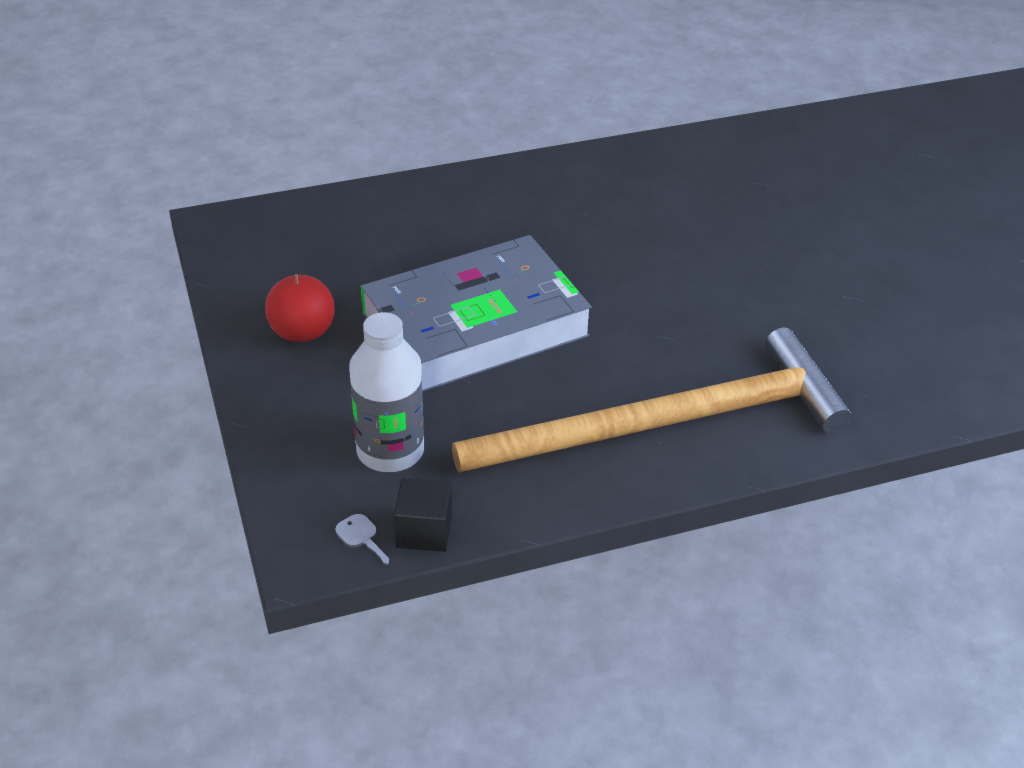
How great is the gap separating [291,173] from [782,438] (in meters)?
1.91

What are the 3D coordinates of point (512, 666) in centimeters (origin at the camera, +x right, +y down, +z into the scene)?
(0.1, 41.0, 195.5)

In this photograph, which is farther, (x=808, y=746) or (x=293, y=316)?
(x=808, y=746)

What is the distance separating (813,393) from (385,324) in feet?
1.23

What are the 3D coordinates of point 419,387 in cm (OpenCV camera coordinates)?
(-7.3, 0.3, 106.3)

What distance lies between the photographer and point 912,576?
2091 millimetres

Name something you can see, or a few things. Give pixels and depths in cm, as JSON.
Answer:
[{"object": "key", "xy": [359, 534], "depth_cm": 105.0}, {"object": "block", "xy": [423, 514], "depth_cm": 101.8}]

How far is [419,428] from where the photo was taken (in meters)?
1.09

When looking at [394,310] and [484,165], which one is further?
[484,165]

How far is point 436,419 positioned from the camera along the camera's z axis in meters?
1.15

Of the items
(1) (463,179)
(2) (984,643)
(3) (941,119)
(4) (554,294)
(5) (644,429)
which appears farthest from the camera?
(2) (984,643)

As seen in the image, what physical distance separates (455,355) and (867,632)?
3.609 ft

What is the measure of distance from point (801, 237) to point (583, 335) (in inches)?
10.72

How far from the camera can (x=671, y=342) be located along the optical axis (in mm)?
1225

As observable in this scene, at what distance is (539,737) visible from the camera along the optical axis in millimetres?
1870

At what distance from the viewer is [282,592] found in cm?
101.1

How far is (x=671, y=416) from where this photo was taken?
113.1 cm

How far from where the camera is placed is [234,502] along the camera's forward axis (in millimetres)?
2173
